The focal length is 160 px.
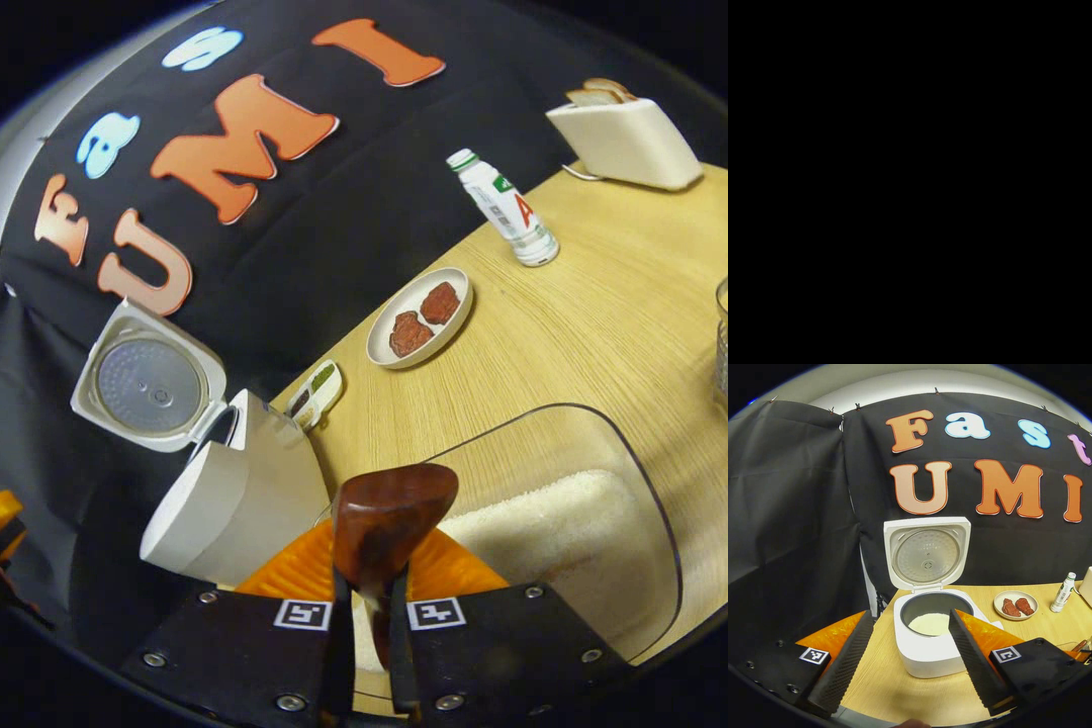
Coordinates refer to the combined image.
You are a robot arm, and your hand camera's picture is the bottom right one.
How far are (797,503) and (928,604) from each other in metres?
0.711

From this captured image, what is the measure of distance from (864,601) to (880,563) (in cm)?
34.6

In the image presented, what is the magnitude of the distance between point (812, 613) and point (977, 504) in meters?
0.994

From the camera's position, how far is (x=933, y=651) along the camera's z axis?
24.5 centimetres

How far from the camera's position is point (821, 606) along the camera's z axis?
685mm

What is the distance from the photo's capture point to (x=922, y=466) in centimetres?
73.7

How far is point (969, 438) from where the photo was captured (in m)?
0.595

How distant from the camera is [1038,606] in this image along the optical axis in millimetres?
473

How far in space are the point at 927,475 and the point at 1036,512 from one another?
0.579 meters

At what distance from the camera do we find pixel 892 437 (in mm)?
732

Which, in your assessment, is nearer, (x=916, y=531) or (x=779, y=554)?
(x=916, y=531)

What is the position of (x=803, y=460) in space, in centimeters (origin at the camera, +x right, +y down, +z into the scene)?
(-51.3, -47.6, 55.1)

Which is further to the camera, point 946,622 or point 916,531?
point 946,622

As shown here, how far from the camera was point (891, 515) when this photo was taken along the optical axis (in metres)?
0.925

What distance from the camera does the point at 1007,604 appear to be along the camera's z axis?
53.0 centimetres

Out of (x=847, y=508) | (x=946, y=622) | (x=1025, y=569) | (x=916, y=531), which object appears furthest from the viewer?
(x=847, y=508)

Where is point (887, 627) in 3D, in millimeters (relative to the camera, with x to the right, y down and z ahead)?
(-83, 344, 529)
